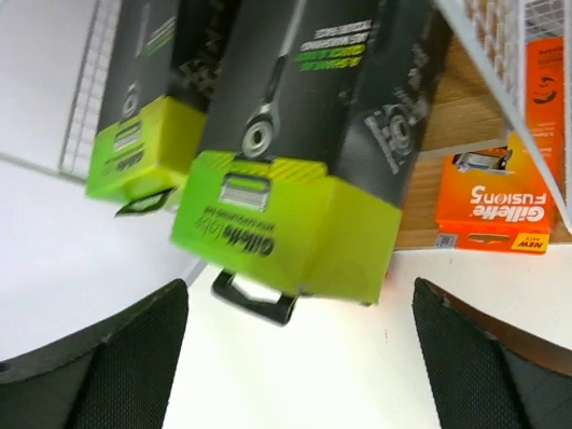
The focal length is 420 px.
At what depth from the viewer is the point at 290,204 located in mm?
162

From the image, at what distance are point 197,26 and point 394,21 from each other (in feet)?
0.536

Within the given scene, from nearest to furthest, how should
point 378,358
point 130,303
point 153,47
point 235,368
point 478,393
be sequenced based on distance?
point 478,393 < point 153,47 < point 378,358 < point 235,368 < point 130,303

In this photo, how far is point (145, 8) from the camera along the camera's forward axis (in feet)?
1.025

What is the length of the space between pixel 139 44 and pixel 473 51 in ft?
0.823

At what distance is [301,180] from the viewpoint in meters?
0.161

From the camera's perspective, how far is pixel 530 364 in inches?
2.84

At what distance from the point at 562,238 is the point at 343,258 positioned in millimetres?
292

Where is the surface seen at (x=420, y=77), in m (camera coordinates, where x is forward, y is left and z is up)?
(0.173, -0.055, 0.056)

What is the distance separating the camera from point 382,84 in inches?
6.30

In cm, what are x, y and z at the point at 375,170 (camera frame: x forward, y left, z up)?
(16.3, -3.5, 1.7)

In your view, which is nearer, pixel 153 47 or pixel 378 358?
pixel 153 47

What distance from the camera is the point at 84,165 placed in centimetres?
32.9

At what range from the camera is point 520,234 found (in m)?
0.358

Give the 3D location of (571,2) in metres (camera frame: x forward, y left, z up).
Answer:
(0.349, -0.241, 0.179)

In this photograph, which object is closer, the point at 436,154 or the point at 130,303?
the point at 436,154

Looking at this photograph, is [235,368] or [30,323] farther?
[30,323]

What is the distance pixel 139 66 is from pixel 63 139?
8.5cm

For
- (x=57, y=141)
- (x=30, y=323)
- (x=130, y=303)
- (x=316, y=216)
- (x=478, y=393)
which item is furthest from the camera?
(x=130, y=303)

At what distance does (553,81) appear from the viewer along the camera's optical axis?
366 mm

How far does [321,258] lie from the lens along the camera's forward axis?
0.154m

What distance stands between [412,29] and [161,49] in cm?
17.5

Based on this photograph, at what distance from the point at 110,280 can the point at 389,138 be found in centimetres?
59.1
